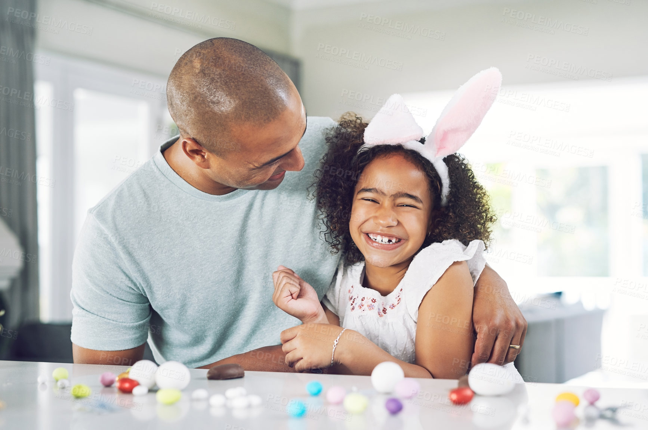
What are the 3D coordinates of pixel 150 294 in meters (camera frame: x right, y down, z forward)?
(-0.37, 0.17, 1.16)

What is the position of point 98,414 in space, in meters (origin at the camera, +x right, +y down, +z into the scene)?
(-0.26, 0.23, 0.63)

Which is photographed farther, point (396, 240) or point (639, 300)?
point (639, 300)

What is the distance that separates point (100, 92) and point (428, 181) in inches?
124

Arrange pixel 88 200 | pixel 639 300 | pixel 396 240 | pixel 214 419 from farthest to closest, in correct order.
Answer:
pixel 639 300 → pixel 88 200 → pixel 396 240 → pixel 214 419

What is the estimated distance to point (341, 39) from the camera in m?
4.88

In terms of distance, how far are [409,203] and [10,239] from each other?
2670mm

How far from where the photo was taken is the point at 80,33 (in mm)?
3426

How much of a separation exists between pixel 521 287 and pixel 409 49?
250 cm

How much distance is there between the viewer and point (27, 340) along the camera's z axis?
7.24 feet

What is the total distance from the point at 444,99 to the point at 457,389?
165 inches

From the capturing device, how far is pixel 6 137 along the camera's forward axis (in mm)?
3119

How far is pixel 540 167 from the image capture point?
546 centimetres

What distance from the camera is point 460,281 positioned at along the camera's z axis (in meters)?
1.04

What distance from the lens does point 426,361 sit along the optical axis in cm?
99

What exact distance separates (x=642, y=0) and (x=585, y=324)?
2448 millimetres

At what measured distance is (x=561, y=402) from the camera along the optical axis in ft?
2.03

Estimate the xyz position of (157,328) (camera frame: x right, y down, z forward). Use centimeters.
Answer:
(-38, 26, 125)

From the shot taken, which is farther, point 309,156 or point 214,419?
point 309,156

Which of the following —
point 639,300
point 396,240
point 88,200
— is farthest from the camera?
point 639,300

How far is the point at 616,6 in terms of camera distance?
3.98 metres

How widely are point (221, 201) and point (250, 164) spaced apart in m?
0.21

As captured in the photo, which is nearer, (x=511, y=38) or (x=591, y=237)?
(x=511, y=38)
